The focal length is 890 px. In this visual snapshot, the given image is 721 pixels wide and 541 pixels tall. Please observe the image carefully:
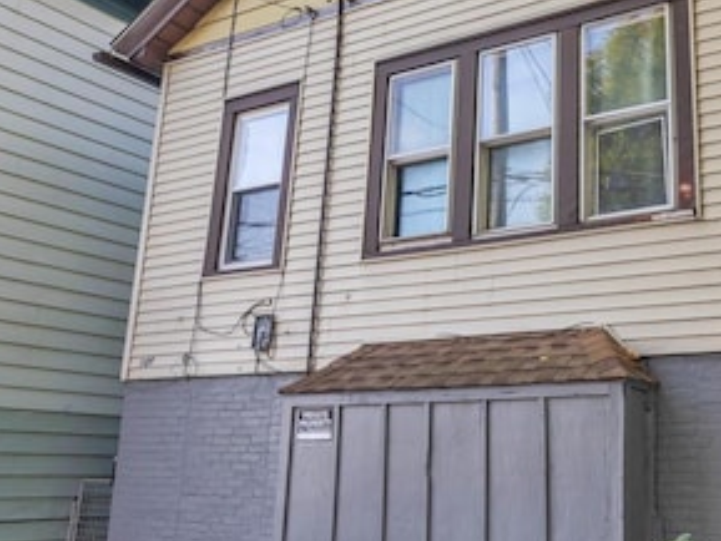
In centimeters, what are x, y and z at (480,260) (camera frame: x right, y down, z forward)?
(90, -8, 651)

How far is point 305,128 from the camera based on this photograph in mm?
8101

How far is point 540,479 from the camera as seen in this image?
5181 millimetres

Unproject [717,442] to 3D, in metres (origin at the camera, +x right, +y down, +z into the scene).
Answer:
(2.14, 1.04, 5.07)

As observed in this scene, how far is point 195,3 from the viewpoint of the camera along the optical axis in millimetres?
9414

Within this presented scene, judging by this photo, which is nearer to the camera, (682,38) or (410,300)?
(682,38)

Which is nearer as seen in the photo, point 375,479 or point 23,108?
point 375,479

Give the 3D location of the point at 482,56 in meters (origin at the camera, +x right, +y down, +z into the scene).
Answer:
(0.99, -1.73, 7.03)

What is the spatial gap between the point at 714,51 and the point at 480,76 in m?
1.98

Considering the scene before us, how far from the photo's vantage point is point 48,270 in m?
10.1

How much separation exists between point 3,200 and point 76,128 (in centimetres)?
128

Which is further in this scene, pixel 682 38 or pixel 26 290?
pixel 26 290

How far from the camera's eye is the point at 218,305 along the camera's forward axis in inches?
326

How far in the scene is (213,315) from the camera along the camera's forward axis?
8297 millimetres

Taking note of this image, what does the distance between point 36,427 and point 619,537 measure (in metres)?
6.83

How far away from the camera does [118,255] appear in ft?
35.2

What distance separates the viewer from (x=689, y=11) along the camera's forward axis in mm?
5806

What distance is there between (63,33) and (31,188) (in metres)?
1.87

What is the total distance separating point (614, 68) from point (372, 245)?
237 cm

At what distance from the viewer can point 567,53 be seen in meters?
6.45

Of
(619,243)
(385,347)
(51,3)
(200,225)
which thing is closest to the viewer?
(619,243)

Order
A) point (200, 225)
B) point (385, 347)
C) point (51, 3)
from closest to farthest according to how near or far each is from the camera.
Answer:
1. point (385, 347)
2. point (200, 225)
3. point (51, 3)

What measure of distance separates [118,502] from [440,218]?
3.95m
